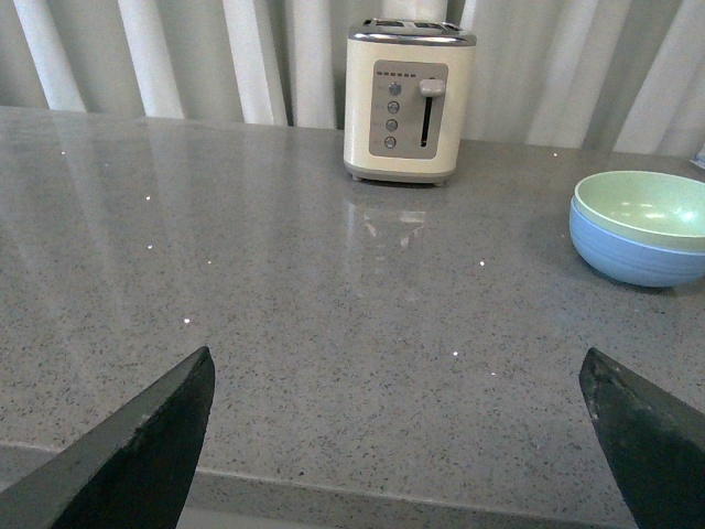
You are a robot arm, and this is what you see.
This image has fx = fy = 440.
At what distance from the camera does pixel (136, 266) appear?
[1] 399 mm
[2] 854 mm
1

Tell me the distance from the viewpoint to pixel (446, 291).
[1] 380 mm
[2] 176 mm
[3] 82 mm
1

Please give distance of pixel (35, 149) from pixel (136, 266).
[1] 439 mm
[2] 113 mm
[3] 222 mm
1

